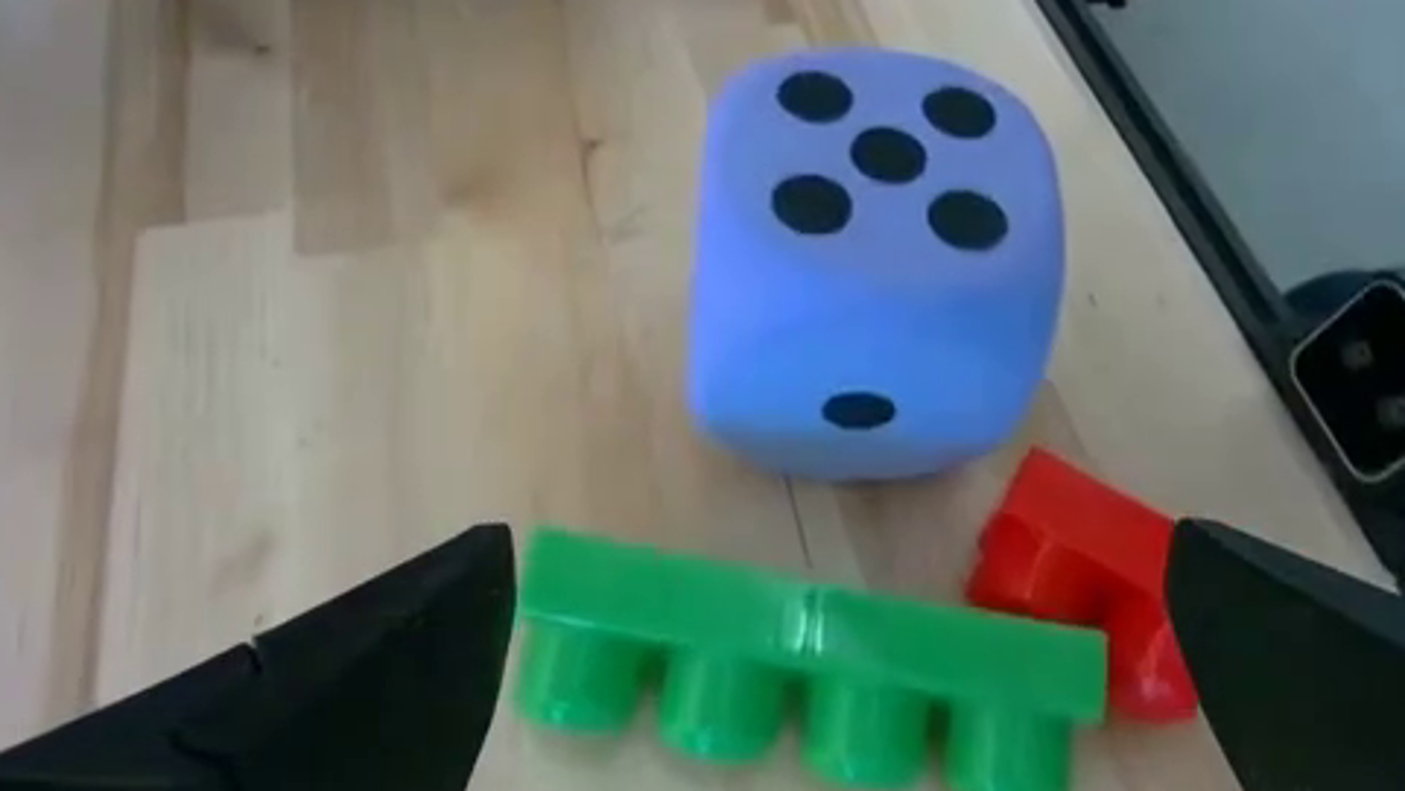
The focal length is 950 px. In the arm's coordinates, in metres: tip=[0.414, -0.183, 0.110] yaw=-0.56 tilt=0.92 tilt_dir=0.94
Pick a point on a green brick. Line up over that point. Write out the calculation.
Green brick: at (813, 664)
Where the gripper would land: (760, 759)
Gap right in the image ≈ 0.010 m
Gap up in the image ≈ 0.017 m
Image right, in the arm's axes = (cos(yaw), sin(yaw)) = (cos(-0.56), sin(-0.56)) = (0.847, -0.531)
Image up, in the arm's axes = (-sin(yaw), cos(yaw)) = (0.531, 0.847)
Move = gap right · image right + gap up · image up = 0.010 · (0.847, -0.531) + 0.017 · (0.531, 0.847) = (0.017, 0.009) m
New position = tip + move = (0.414, -0.183) + (0.017, 0.009) = (0.431, -0.174) m
Distance to move = √(0.017² + 0.009²) = 0.019 m
Lined up before moving (within 0.02 m)? 0.019 < 0.02, so yes
